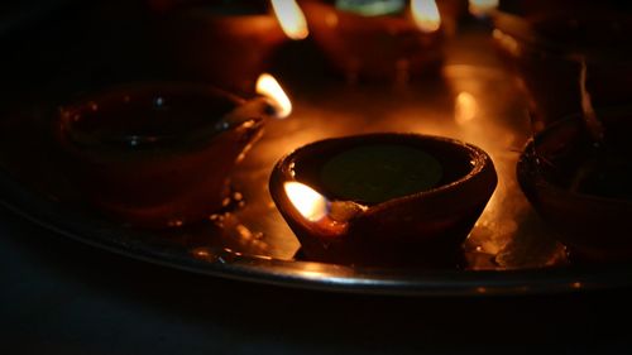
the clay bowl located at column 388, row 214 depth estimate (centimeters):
37.7
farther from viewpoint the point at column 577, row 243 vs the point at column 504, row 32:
point at column 504, row 32
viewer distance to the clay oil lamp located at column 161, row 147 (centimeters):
41.9
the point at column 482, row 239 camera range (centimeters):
41.6
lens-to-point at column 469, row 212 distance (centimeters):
38.6
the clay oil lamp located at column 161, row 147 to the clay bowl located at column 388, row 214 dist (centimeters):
8.3
